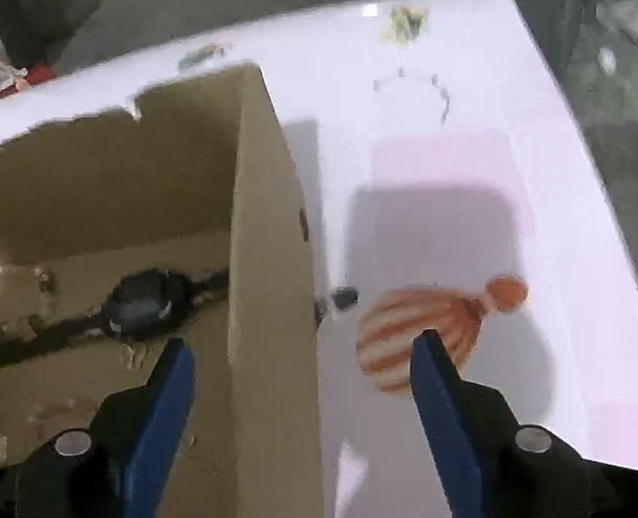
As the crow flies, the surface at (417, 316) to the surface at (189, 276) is one hundred thirty-three millimetres.
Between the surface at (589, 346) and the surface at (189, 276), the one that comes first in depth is the surface at (589, 346).
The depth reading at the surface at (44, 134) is two hundred thirty-seven millimetres.
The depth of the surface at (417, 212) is two hundred eighty-six millimetres.
